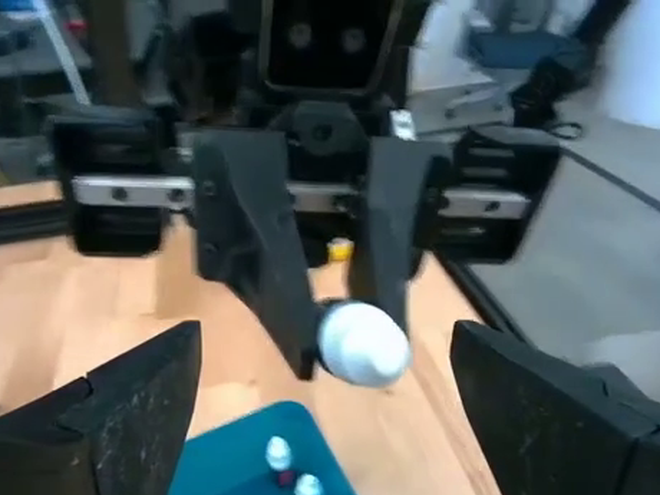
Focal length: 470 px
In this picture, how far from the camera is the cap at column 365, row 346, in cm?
9.9
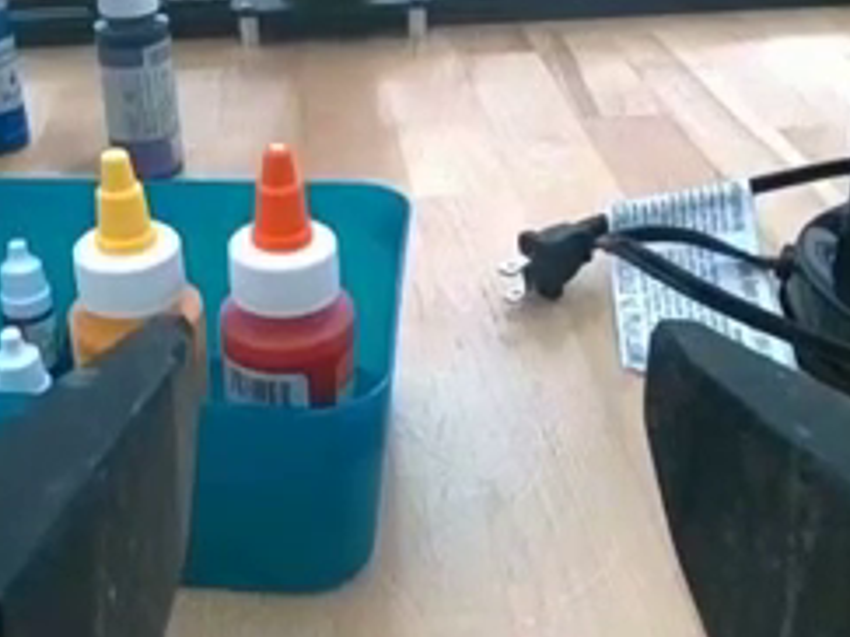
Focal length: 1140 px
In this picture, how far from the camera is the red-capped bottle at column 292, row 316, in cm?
27.1
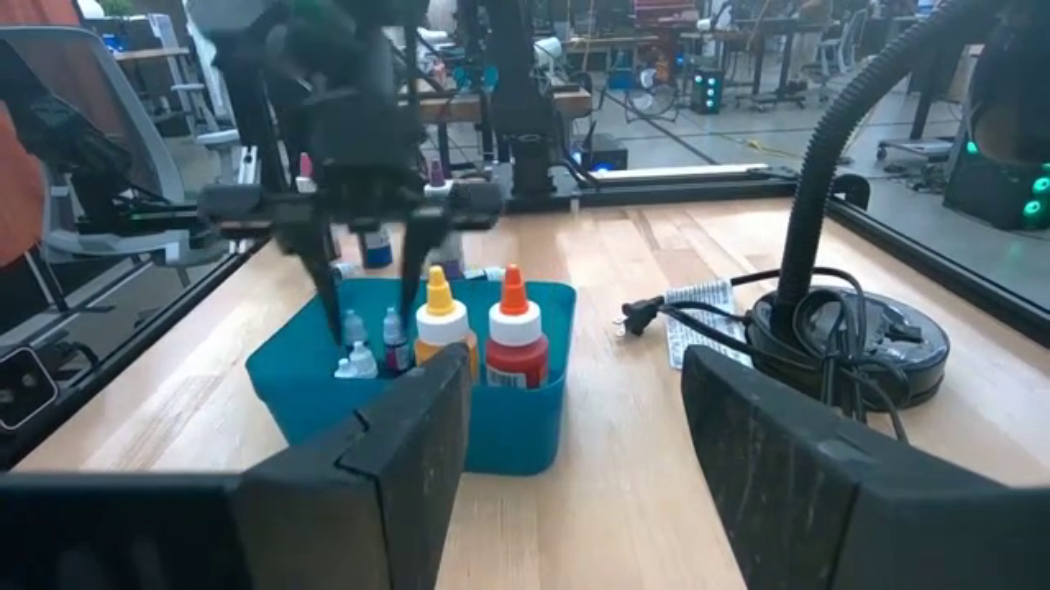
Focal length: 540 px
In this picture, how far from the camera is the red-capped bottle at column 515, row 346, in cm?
27.2
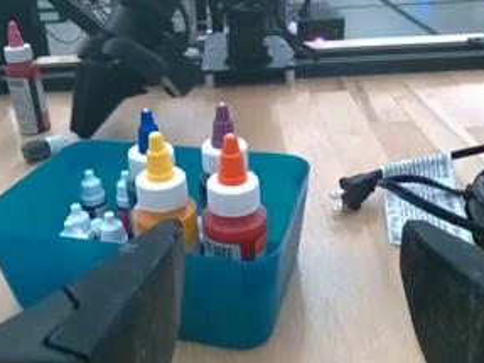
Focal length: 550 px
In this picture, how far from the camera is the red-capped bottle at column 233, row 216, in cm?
27.0
